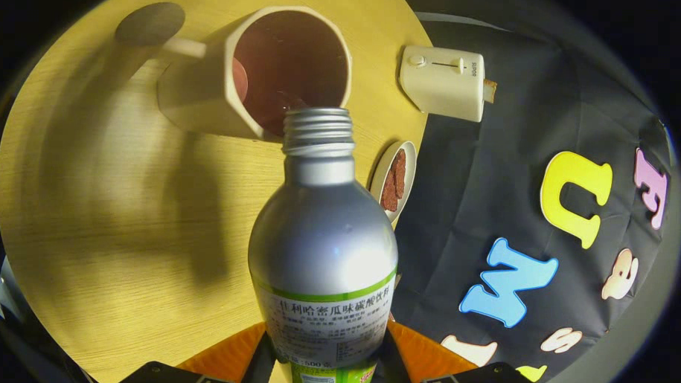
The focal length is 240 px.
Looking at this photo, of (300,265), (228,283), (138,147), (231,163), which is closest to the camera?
(300,265)

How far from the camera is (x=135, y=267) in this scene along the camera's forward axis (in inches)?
7.13

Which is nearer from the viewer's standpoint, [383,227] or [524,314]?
[383,227]

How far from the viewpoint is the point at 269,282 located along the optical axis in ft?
0.270

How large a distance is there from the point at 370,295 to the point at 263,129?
123mm

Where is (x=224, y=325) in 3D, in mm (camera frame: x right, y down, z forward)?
(-183, 233, 293)

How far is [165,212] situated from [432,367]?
0.267 m

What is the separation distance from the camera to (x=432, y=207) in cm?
77.5

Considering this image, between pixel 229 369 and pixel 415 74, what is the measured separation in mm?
542

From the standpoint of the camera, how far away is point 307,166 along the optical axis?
0.088m

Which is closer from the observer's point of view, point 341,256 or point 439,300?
point 341,256

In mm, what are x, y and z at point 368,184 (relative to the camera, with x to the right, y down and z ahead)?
(58, -17, 497)

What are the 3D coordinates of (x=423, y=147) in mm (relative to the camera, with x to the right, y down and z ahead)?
(280, -179, 792)

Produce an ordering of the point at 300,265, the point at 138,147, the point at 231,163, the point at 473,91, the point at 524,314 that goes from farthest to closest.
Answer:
the point at 524,314 > the point at 473,91 > the point at 231,163 > the point at 138,147 > the point at 300,265

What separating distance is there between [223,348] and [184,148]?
0.687ft

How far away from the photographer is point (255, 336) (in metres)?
0.107

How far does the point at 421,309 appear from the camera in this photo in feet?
2.501

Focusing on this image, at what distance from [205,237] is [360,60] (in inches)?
15.52

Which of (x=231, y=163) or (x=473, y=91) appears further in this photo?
(x=473, y=91)

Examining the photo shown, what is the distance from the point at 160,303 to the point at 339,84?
0.332 metres

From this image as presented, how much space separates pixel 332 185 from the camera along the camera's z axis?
0.090m

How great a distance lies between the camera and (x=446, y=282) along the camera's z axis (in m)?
0.734

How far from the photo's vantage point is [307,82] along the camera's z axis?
0.637ft
